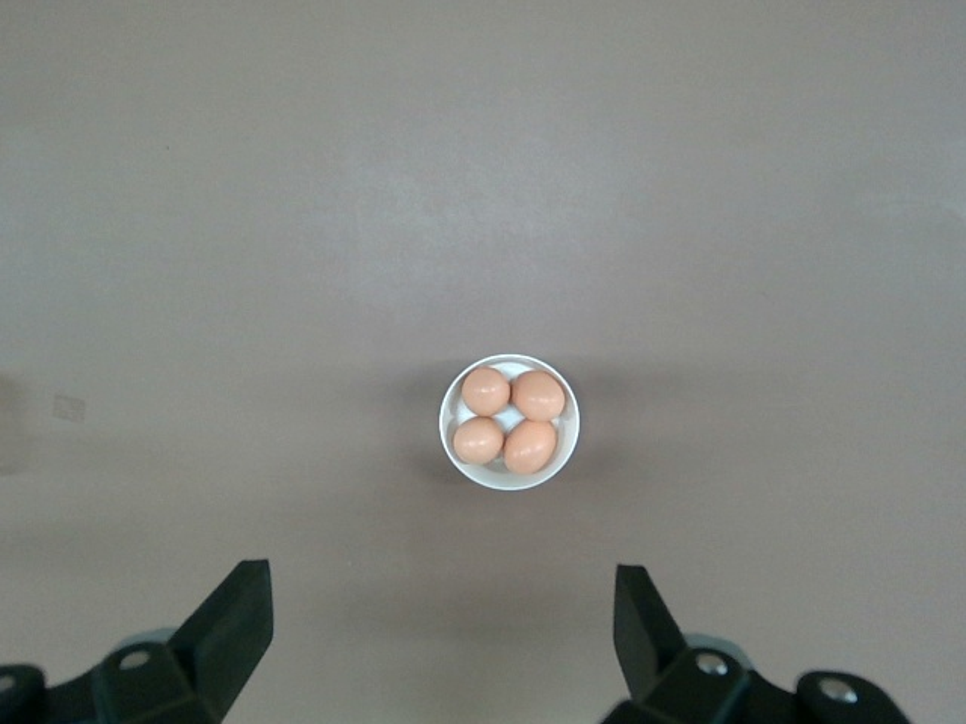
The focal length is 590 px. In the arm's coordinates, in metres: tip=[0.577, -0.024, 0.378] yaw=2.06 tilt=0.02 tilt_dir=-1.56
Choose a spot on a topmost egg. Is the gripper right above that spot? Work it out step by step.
Topmost egg: pixel (485, 391)
Going straight down, the gripper lands at: (476, 393)
Offset right in the picture ≈ 0.008 m
Offset up in the picture ≈ 0.002 m
Picture right, in the arm's axes = (cos(yaw), sin(yaw)) = (cos(2.06), sin(2.06)) = (-0.470, 0.883)
Picture up, in the arm's axes = (-sin(yaw), cos(yaw)) = (-0.883, -0.470)
Move = offset right × picture right + offset up × picture up = 0.008 × (-0.470, 0.883) + 0.002 × (-0.883, -0.470) = (-0.006, 0.006) m
Goal = tip + move = (0.577, -0.024) + (-0.006, 0.006) = (0.571, -0.018) m
Length of the move = √((-0.006)² + 0.006²) = 0.008 m
Lined up (within 0.02 m)? 0.008 < 0.02, so yes
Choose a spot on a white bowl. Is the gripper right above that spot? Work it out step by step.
White bowl: pixel (494, 475)
Going straight down, the gripper lands at: (476, 393)
Offset right in the picture ≈ 0.015 m
Offset up in the picture ≈ -0.077 m
Picture right, in the arm's axes = (cos(yaw), sin(yaw)) = (cos(2.06), sin(2.06)) = (-0.470, 0.883)
Picture up, in the arm's axes = (-sin(yaw), cos(yaw)) = (-0.883, -0.470)
Move = offset right × picture right + offset up × picture up = 0.015 × (-0.470, 0.883) + (-0.077) × (-0.883, -0.470) = (0.061, 0.049) m
Goal = tip + move = (0.577, -0.024) + (0.061, 0.049) = (0.638, 0.025) m
Length of the move = √(0.061² + 0.049²) = 0.078 m
Lined up (within 0.02 m)? 0.078 ≥ 0.02, so no
